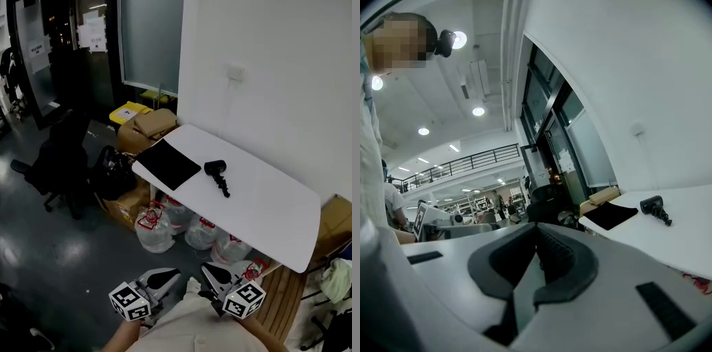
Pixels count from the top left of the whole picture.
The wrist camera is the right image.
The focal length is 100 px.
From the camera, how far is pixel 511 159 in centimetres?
479.8

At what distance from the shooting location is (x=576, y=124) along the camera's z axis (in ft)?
5.569

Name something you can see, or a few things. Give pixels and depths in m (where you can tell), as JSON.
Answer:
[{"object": "dryer", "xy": [655, 208]}, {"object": "bag", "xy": [611, 215], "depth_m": 0.575}]

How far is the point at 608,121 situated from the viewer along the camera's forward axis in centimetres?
81.5

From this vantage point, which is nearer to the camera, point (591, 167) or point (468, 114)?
point (591, 167)

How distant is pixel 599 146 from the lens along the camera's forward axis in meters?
1.398

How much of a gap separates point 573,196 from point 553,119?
1956mm

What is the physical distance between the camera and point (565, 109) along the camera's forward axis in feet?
6.244

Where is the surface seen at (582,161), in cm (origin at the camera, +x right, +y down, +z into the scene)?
(89.0, -26.8, 188.2)

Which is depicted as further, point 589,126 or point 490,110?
point 490,110

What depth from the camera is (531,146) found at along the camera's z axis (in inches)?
139.12

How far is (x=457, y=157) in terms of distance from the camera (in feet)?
15.165

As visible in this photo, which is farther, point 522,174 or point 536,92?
point 522,174

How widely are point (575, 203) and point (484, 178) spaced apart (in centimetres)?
410.1

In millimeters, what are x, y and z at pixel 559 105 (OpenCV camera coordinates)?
(513, -1502, 1974)

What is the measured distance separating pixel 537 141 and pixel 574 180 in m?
1.898

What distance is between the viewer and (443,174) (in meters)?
4.314

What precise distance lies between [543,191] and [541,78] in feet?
9.793
